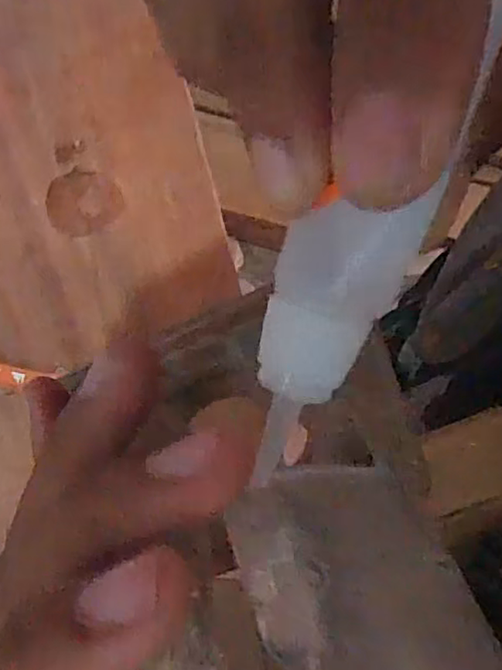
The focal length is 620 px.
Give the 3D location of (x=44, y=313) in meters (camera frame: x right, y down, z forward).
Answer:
(-0.147, -0.014, 0.410)

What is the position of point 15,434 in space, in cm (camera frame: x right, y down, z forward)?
(-16.0, 6.6, 38.5)

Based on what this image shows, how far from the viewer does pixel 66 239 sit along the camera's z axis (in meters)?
0.42

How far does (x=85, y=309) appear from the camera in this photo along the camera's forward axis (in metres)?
0.41

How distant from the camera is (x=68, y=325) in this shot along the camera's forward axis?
41.0 cm

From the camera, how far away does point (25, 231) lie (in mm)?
419

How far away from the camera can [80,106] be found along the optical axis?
44.9cm

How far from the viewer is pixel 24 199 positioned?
0.42 meters

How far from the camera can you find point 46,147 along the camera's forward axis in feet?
1.44

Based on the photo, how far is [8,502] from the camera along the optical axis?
0.38 metres

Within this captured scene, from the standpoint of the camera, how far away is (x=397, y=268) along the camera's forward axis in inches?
3.85
